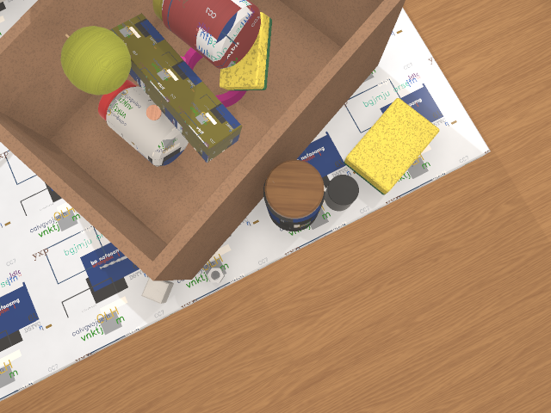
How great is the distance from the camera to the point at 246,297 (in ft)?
4.353

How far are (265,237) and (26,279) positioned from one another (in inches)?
13.06

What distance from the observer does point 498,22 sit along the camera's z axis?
1441mm

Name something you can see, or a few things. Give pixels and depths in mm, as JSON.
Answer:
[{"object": "cylinder", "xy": [341, 192], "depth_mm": 546}, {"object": "jar", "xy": [294, 194], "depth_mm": 469}]

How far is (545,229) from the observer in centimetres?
133.1

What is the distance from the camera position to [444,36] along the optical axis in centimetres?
143.9

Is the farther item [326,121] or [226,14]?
[326,121]

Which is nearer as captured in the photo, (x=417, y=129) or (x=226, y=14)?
(x=226, y=14)

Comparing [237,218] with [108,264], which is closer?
[237,218]

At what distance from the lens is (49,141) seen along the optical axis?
0.603 m

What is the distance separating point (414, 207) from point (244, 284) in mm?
579

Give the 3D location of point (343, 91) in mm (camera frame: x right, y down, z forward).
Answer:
(85, -144, 546)

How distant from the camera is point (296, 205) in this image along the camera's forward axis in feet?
1.532

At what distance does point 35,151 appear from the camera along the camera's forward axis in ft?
1.530

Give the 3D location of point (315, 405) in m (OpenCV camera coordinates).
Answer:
(0.117, 0.582, 1.272)

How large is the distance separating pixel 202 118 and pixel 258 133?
0.127m

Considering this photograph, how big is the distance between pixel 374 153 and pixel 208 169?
0.228 metres

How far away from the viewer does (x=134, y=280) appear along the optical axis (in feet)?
1.933
